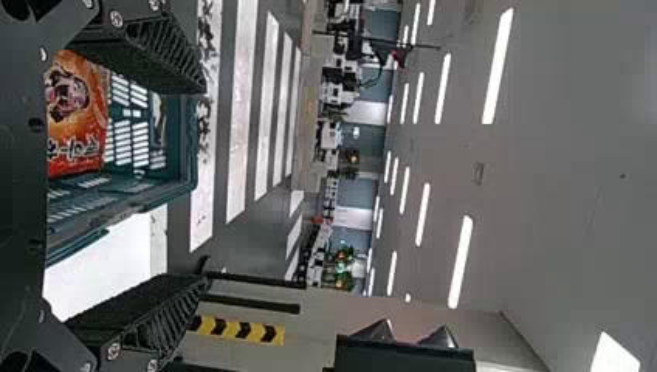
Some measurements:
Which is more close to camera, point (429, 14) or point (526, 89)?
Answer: point (526, 89)
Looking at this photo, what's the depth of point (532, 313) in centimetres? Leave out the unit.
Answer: 263
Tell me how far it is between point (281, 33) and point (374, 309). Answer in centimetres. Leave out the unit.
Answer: 362
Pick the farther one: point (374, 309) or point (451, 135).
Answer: point (451, 135)
